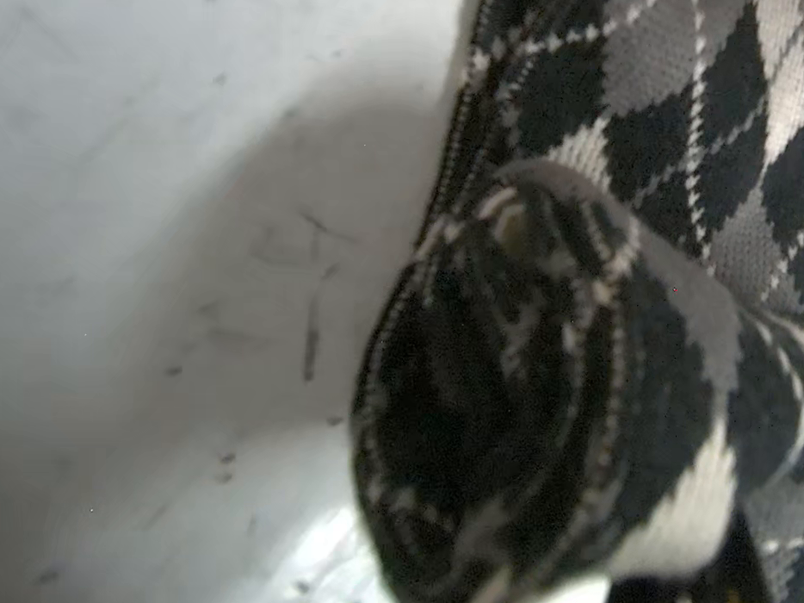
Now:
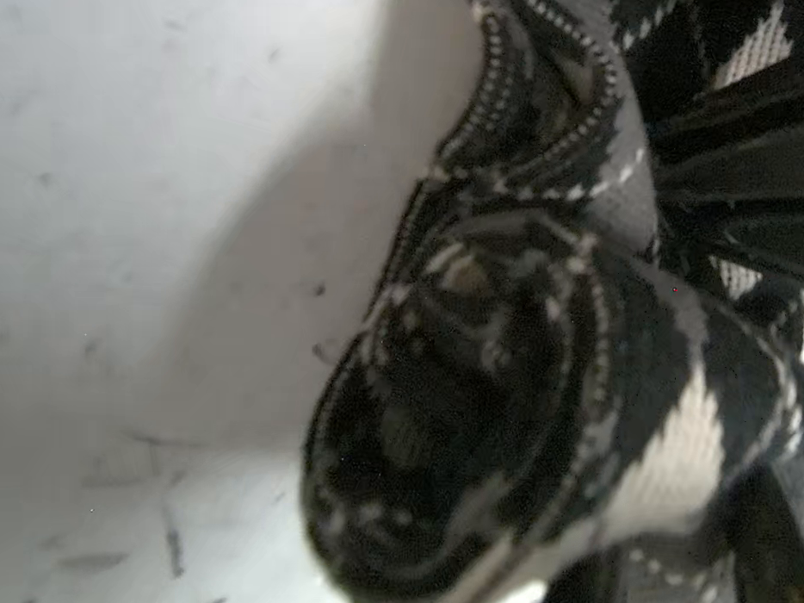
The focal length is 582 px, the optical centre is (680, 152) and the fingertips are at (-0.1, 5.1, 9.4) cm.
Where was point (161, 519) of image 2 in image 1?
[306, 315]
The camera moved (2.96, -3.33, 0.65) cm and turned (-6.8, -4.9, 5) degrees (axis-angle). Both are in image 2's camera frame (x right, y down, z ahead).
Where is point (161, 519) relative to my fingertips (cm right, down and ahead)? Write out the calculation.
Match in image 1: (306, 315)
Lens distortion: small
Corrected for the turn = (306, 315) rotated by (6.8, 4.9, -5) degrees = (393, 264)
Shift in y = 264 - 519 = -255 px
Pixels from centre = 264 - 152 = 112 px
Depth = (focal length × move down - pixels from centre × move ahead) / shift = (582 × (-3.33) - 112 × 0.65) / (-255) = (-1938.06 - 72.8) / (-255) = -2010.86 / (-255) = 7.9 cm
Right of the camera ≈ -7.1 cm
Down from the camera ≈ 4.7 cm
From the fingertips = (right, down, depth) - fingertips = (-7.1, 4.7, 7.9) - (-0.1, 5.1, 9.4) = (-7.0, -0.4, -1.5) cm
Between the fingers? no
